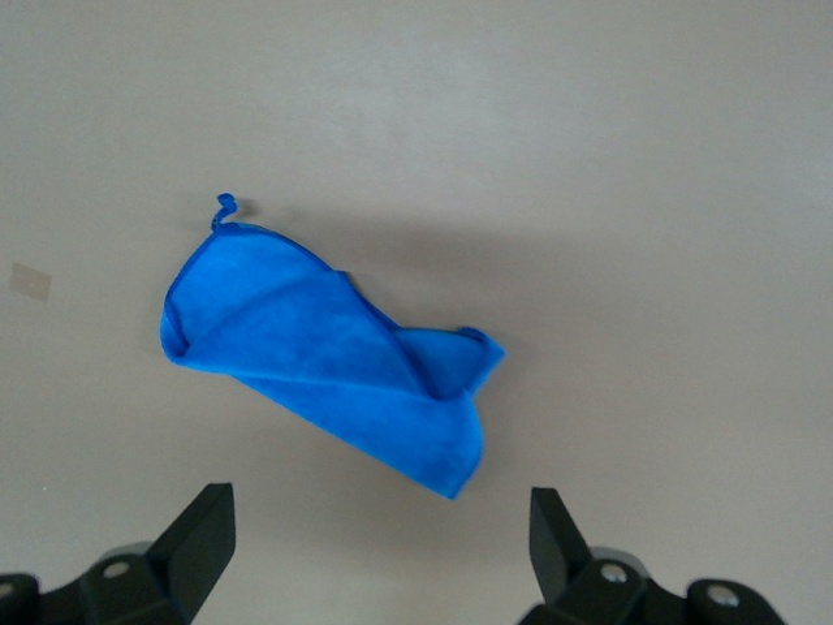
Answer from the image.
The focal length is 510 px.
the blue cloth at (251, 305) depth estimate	16 inches
